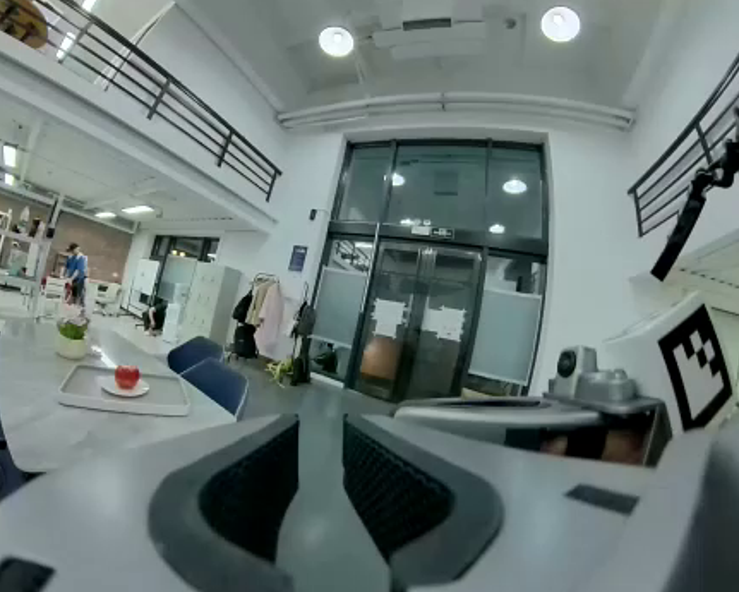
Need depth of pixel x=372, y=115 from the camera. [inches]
Close to 167.7 in.

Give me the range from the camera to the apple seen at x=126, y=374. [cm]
It's roughly 55.8 cm from the lens.

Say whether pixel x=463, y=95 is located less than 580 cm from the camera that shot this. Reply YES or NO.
YES.

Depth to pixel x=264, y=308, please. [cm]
369.0 cm.

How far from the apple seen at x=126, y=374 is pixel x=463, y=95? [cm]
That's roughly 504.5 cm.

